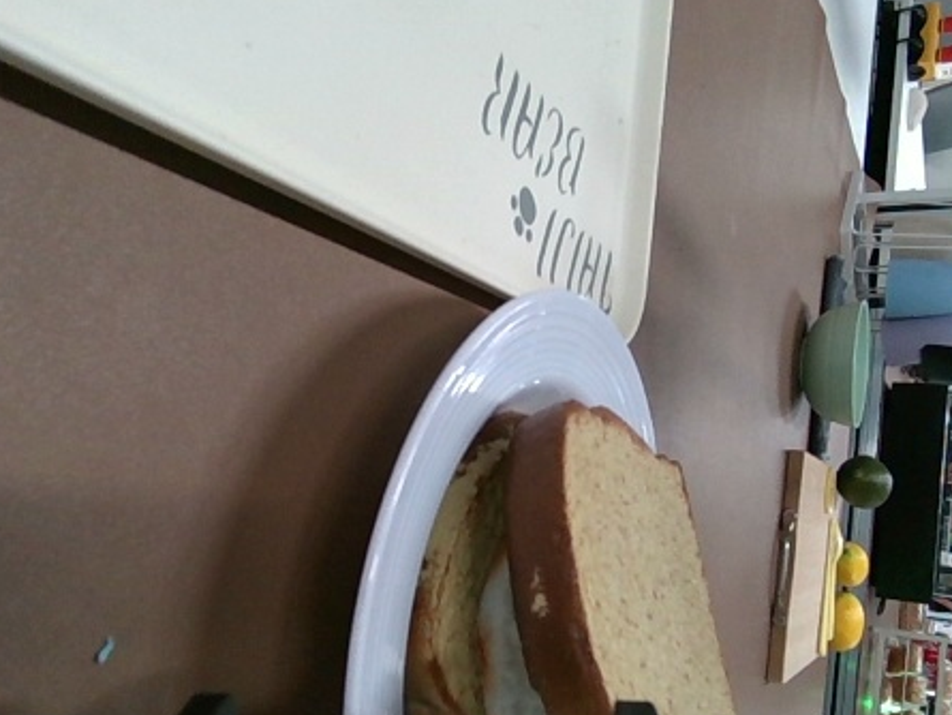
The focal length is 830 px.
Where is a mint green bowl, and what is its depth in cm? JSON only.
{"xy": [837, 347], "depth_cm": 82.1}
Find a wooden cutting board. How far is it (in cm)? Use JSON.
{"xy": [807, 531], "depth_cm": 89.0}
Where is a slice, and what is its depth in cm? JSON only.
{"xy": [608, 583], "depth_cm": 22.8}
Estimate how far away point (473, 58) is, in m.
0.271
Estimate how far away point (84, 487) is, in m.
0.161
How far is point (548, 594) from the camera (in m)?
0.210
